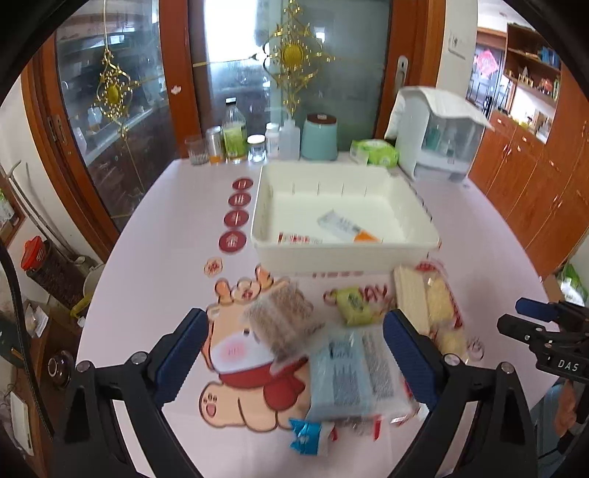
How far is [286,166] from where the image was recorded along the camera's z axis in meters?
0.478

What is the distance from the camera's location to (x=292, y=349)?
265mm

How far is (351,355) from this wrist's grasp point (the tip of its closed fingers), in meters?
0.183

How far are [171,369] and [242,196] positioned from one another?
504 mm

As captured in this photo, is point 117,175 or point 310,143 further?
point 117,175

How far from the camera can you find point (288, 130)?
57.8cm

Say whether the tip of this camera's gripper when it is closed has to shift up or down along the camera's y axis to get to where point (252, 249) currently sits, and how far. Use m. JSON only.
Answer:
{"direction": "up", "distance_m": 0.034}

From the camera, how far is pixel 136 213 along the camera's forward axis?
0.501 m

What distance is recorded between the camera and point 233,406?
0.801ft

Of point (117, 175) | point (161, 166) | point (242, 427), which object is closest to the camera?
point (242, 427)

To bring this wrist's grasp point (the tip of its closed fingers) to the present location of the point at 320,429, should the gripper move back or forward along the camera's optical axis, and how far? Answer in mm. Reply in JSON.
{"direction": "forward", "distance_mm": 59}

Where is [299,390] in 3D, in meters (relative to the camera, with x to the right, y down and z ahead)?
(0.009, 0.191, 0.265)

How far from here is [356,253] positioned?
0.341m

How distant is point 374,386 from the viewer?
0.220m

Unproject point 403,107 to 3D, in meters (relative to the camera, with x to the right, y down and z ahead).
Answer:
(0.341, -0.439, 0.536)

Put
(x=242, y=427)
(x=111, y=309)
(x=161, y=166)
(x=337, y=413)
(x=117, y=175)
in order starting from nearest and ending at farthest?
1. (x=337, y=413)
2. (x=242, y=427)
3. (x=111, y=309)
4. (x=161, y=166)
5. (x=117, y=175)

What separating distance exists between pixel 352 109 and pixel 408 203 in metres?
0.426

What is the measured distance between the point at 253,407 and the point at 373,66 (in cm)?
88.7

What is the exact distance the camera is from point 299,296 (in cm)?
31.2

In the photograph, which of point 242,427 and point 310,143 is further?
point 310,143

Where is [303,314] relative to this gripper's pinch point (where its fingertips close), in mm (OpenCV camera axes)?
(15, 51, 158)

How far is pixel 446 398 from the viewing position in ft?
0.151

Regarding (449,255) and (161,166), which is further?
(161,166)

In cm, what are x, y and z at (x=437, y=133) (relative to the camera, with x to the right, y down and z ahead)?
(41.6, -33.4, 49.3)

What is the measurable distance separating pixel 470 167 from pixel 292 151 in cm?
59.5

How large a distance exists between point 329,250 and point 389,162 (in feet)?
1.564

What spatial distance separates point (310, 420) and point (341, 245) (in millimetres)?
239
